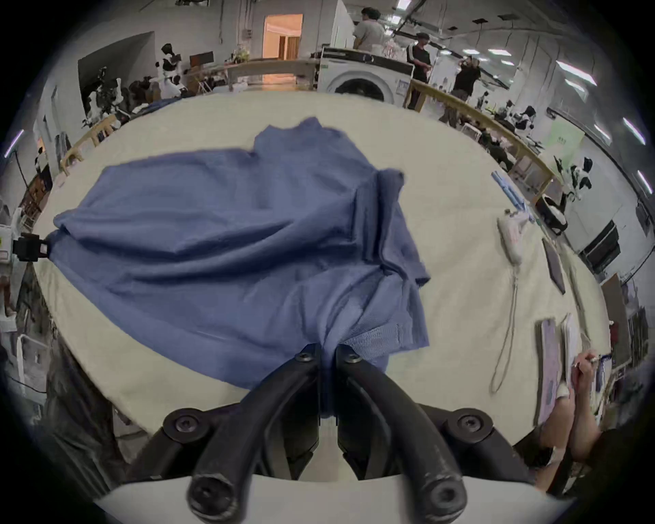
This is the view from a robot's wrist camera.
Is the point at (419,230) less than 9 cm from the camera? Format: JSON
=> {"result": false}
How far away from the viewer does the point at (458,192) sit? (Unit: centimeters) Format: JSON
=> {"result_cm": 28.8}
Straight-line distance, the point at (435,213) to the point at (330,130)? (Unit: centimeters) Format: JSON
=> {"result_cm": 23.0}
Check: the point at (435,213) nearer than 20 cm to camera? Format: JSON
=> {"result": false}
